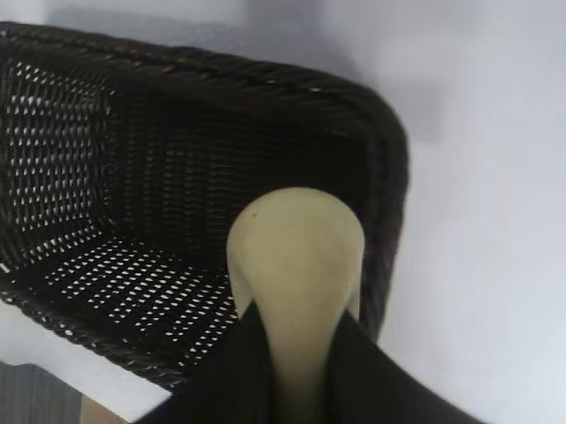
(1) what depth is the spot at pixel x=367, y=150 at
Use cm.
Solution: Estimated at 18.2 cm.
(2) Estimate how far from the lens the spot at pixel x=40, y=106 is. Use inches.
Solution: The depth is 12.5 in.
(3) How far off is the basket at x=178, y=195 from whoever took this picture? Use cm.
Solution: 33.6 cm.
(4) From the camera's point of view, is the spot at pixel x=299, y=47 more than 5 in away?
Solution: Yes.
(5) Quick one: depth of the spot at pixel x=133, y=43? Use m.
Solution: Maybe 0.225 m.
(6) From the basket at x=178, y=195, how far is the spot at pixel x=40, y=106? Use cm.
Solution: 11.1 cm or so.
